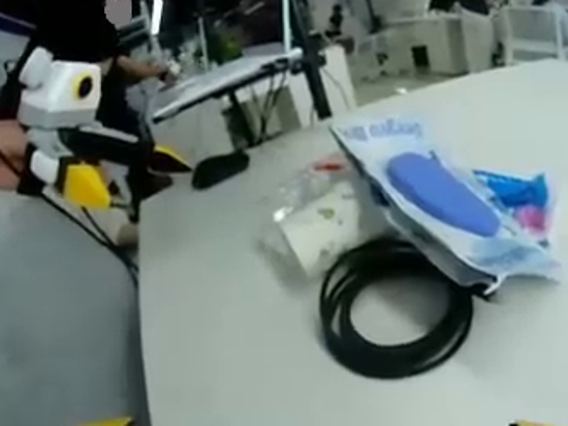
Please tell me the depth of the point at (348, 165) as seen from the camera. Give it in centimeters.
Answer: approximately 34.7cm
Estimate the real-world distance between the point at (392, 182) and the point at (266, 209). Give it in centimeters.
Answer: approximately 20.4cm
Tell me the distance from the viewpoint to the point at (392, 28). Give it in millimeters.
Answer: approximately 4336mm
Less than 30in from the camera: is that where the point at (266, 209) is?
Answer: yes
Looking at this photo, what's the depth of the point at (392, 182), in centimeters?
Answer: approximately 26.0cm
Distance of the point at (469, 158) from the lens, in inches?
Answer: approximately 15.8in
